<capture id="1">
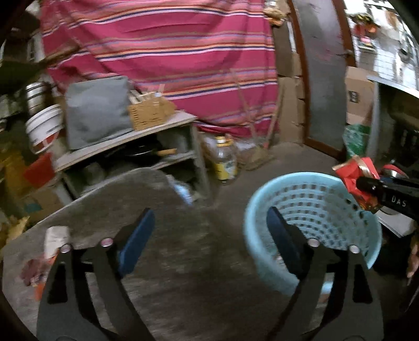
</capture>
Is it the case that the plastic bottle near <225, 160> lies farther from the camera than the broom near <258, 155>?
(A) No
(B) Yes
(A) No
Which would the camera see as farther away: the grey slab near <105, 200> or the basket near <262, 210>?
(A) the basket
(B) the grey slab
(B) the grey slab
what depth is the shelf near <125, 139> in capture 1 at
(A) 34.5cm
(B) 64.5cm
(B) 64.5cm
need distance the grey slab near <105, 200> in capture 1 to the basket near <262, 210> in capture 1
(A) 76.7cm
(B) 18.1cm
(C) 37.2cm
(C) 37.2cm
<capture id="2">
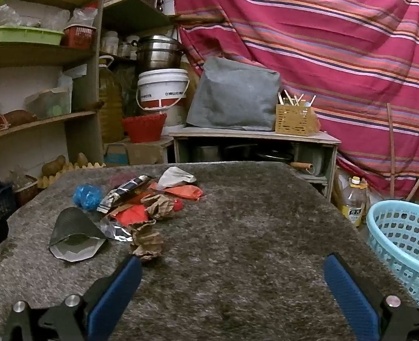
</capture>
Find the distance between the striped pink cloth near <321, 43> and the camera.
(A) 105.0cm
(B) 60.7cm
(A) 105.0cm
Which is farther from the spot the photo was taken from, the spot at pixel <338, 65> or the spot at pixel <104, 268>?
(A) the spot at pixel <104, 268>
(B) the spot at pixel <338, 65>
(B) the spot at pixel <338, 65>
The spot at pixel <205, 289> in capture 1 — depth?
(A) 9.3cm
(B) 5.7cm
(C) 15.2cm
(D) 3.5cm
(C) 15.2cm
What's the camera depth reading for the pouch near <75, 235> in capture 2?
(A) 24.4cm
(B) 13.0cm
(A) 24.4cm
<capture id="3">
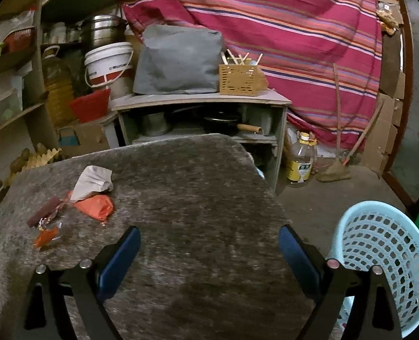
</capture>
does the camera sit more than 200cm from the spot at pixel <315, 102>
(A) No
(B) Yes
(A) No
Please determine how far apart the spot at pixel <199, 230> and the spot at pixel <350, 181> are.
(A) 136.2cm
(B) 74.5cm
(A) 136.2cm
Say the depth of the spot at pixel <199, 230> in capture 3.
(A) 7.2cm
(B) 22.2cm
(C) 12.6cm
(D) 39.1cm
(B) 22.2cm
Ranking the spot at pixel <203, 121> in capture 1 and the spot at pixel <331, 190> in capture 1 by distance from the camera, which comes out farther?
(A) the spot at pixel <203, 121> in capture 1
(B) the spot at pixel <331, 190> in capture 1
(A) the spot at pixel <203, 121> in capture 1
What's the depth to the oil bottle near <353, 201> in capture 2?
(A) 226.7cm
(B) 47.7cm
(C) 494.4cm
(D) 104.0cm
(D) 104.0cm
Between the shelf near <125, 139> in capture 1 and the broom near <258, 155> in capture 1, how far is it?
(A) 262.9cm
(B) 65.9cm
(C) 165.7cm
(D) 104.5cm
(D) 104.5cm
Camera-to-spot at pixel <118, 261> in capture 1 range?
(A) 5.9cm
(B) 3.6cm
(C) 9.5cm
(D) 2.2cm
(A) 5.9cm
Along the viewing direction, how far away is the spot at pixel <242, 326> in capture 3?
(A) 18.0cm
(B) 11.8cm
(B) 11.8cm
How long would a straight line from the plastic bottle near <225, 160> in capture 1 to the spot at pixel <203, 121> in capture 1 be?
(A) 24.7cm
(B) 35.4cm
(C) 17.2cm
(B) 35.4cm
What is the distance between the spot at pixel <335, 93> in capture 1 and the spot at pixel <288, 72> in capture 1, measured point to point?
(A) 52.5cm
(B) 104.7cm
(A) 52.5cm
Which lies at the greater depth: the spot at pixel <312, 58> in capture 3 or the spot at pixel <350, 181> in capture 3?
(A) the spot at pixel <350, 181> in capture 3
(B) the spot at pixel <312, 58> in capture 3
(A) the spot at pixel <350, 181> in capture 3
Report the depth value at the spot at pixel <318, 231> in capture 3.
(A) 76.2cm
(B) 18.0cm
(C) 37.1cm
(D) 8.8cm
(A) 76.2cm
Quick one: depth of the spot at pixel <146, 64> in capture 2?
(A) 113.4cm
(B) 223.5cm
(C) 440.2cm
(A) 113.4cm
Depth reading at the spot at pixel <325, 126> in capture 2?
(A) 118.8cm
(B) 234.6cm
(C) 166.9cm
(A) 118.8cm
